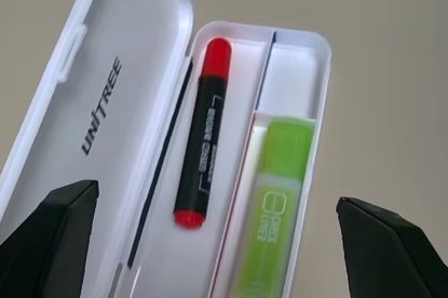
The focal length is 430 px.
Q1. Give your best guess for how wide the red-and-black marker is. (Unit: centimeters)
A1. 1.6

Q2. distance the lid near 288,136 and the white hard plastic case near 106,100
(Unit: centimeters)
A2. 10.3

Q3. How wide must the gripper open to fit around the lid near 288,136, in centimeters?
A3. 2.5

